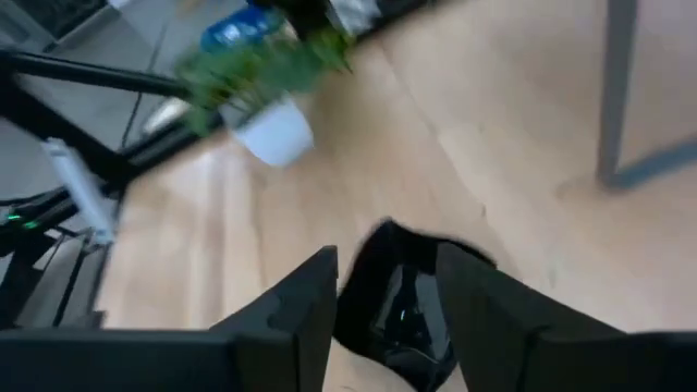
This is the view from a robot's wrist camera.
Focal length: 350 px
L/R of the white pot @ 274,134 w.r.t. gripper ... left
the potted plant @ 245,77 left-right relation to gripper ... left
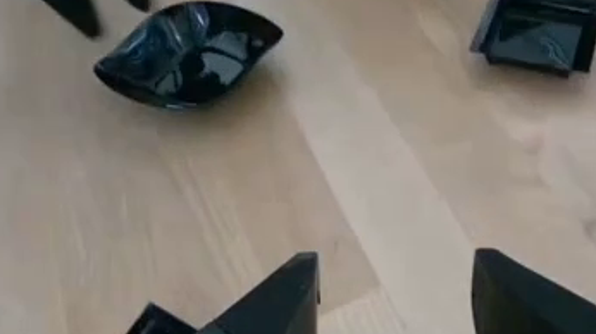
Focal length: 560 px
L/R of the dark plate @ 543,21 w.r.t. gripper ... right
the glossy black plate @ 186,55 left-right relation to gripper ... left
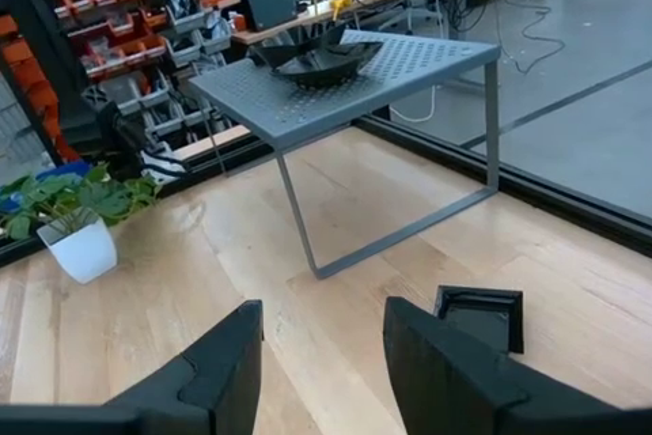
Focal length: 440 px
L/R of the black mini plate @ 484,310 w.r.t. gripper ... right
